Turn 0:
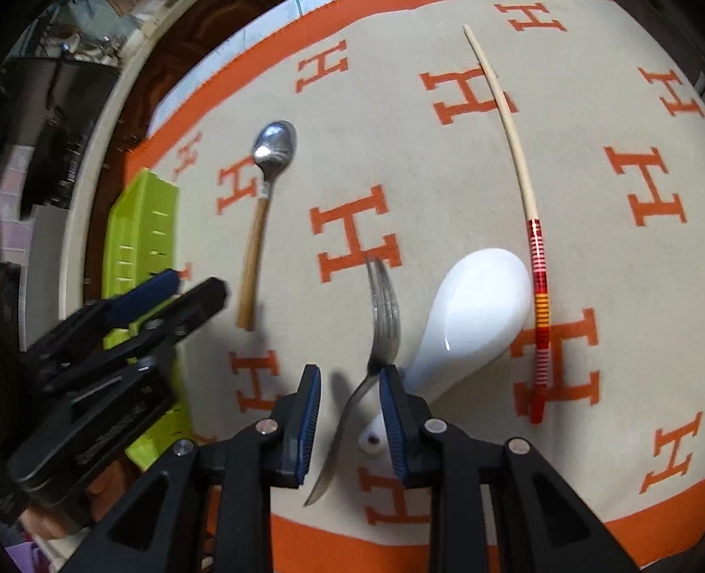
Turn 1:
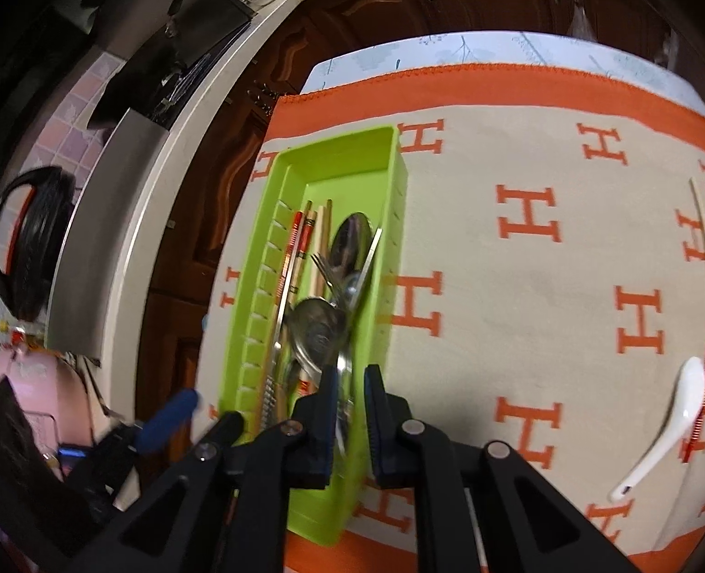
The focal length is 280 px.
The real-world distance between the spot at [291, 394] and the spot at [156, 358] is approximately twenty-four centimetres.
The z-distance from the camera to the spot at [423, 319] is eighteen centimetres.
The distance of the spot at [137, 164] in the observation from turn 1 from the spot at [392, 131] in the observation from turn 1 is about thirty-six centimetres.
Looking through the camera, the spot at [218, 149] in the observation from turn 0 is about twenty-one centimetres away.
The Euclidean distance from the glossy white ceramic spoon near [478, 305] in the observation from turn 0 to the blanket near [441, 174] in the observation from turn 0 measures seven centimetres.
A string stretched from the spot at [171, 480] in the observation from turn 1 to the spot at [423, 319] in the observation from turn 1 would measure seventeen centimetres.
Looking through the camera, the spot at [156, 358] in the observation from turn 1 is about thirty centimetres away.
